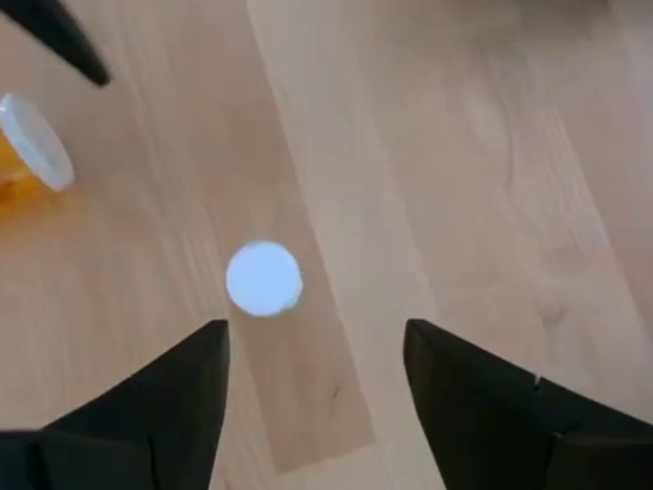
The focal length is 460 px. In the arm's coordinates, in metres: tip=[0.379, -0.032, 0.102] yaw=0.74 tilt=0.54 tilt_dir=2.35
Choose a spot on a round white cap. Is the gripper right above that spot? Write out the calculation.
Round white cap: at (264, 284)
Going straight down, the gripper lands at: (300, 339)
Gap right in the picture ≈ -0.015 m
Gap up in the picture ≈ 0.018 m
Picture right, in the arm's axes = (cos(yaw), sin(yaw)) = (cos(0.74), sin(0.74)) = (0.738, 0.674)
Picture up, in the arm's axes = (-sin(yaw), cos(yaw)) = (-0.674, 0.738)
Move = gap right × picture right + gap up × picture up = -0.015 × (0.738, 0.674) + 0.018 × (-0.674, 0.738) = (-0.023, 0.003) m
Target = tip + move = (0.379, -0.032) + (-0.023, 0.003) = (0.356, -0.029) m
Distance to move = √((-0.023)² + 0.003²) = 0.023 m
Lined up (within 0.02 m)? 0.023 ≥ 0.02, so no
